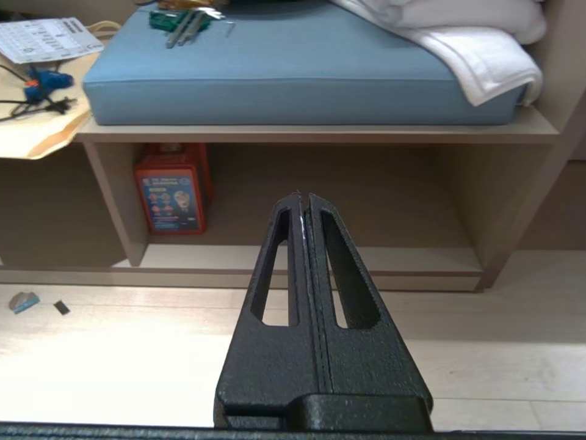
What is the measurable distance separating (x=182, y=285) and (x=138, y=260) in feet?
0.385

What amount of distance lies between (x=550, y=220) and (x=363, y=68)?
81.0cm

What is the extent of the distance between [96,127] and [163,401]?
0.520 m

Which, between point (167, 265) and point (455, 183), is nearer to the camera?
point (167, 265)

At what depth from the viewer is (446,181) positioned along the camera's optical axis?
110.9cm

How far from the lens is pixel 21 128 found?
638mm

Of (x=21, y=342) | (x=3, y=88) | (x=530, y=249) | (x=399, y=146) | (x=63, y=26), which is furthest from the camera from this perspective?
(x=399, y=146)

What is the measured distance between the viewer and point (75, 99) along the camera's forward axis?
709mm

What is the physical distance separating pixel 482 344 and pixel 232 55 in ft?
2.499

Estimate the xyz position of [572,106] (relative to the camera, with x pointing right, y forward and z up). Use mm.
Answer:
(437, 647, 178)

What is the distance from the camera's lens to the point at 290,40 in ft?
2.281

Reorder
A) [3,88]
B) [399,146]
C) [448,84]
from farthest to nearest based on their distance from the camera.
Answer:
1. [399,146]
2. [3,88]
3. [448,84]

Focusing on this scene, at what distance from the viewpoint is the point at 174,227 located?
936 millimetres

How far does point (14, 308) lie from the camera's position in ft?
2.882

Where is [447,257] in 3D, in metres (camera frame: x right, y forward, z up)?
(0.354, 0.933, -0.086)

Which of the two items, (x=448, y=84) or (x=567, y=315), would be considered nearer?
(x=448, y=84)

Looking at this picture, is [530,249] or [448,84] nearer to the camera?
[448,84]

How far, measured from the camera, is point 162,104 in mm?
638

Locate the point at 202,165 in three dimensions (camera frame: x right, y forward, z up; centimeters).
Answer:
(-21.8, 95.1, 13.1)

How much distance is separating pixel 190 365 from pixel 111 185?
0.392m

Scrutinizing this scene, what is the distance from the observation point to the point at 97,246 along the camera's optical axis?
0.928 metres

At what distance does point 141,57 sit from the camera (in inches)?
25.45

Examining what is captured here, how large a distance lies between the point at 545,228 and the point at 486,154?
36.9 centimetres
